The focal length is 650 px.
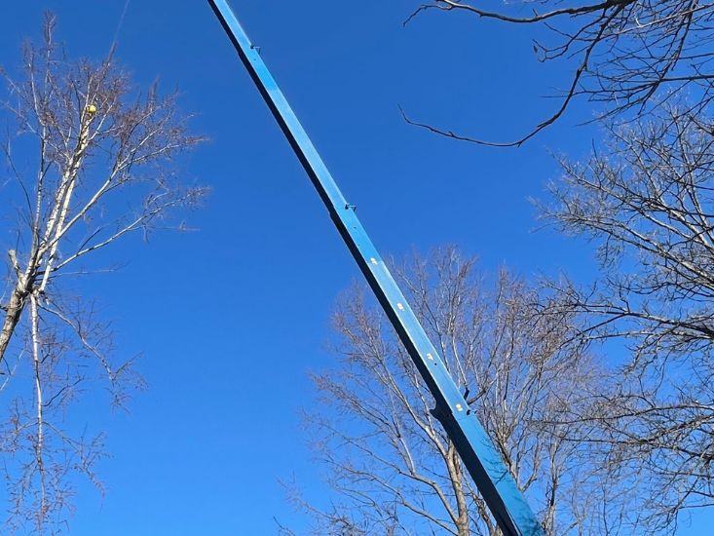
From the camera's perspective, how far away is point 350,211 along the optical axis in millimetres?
4823

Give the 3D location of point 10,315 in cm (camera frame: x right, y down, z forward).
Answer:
(-339, 46, 617)

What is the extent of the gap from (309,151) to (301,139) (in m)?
0.16

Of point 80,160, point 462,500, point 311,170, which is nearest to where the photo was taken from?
point 311,170

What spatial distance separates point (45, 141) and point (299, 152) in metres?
3.80

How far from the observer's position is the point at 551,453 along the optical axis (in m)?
9.68

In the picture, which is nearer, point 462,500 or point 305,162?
point 305,162

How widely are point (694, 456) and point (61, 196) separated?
6811 millimetres

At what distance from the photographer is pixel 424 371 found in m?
4.16

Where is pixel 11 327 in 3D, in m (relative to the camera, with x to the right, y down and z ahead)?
(-3.35, 0.58, 6.12)

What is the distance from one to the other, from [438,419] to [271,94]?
3.07 meters

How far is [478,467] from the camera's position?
12.5 ft

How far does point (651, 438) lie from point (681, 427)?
0.85ft

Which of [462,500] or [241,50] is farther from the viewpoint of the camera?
[462,500]

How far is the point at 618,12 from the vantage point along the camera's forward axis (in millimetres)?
2687

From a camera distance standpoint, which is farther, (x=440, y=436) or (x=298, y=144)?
(x=440, y=436)

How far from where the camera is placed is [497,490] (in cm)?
373

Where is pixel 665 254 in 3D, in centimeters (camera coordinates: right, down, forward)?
(282, -12, 604)

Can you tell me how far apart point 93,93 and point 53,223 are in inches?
87.3

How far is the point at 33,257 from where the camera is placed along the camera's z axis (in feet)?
21.4

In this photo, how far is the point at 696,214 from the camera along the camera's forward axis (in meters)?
4.20

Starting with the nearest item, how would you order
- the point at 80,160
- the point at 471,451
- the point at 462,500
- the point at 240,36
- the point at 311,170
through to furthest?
1. the point at 471,451
2. the point at 311,170
3. the point at 240,36
4. the point at 80,160
5. the point at 462,500

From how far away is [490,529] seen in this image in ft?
32.3
